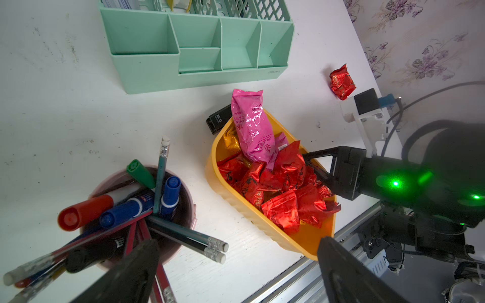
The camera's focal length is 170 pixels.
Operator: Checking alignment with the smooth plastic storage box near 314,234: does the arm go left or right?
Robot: right
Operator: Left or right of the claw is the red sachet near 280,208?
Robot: right
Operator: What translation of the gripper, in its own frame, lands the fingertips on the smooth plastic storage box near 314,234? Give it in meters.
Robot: 0.120 to the right / 0.150 down / 0.124 forward
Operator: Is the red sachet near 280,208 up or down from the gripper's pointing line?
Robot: down
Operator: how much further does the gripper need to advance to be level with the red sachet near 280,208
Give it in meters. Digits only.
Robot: 0.126
